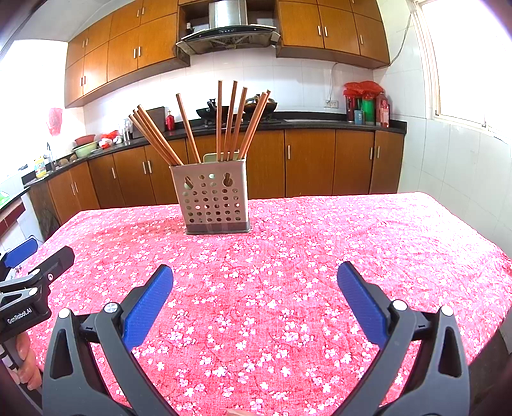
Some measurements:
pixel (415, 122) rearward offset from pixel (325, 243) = 84 cm
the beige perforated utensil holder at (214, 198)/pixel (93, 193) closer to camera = the beige perforated utensil holder at (214, 198)
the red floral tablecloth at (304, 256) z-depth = 30 cm
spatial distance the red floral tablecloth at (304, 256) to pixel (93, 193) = 216 cm
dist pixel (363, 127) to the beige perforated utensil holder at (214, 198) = 154 cm
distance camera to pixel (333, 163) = 150 cm
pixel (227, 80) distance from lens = 168 cm
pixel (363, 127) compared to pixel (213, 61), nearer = pixel (363, 127)
